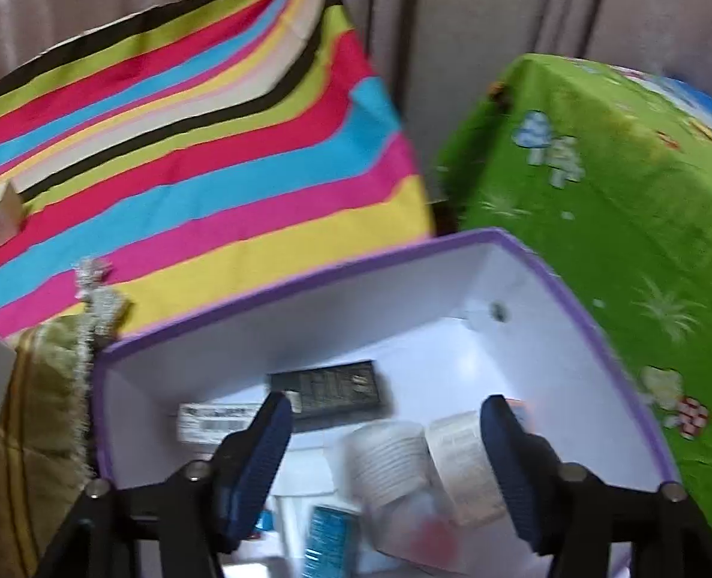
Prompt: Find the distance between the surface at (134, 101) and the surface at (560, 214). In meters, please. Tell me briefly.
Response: Roughly 0.630 m in a straight line.

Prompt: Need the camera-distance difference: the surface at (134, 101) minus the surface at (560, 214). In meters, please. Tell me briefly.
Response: It's 0.074 m deeper.

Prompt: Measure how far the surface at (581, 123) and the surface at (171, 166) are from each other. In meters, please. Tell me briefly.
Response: That's roughly 0.414 m.

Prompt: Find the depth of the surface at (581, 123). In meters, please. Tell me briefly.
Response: Roughly 0.301 m from the viewpoint.

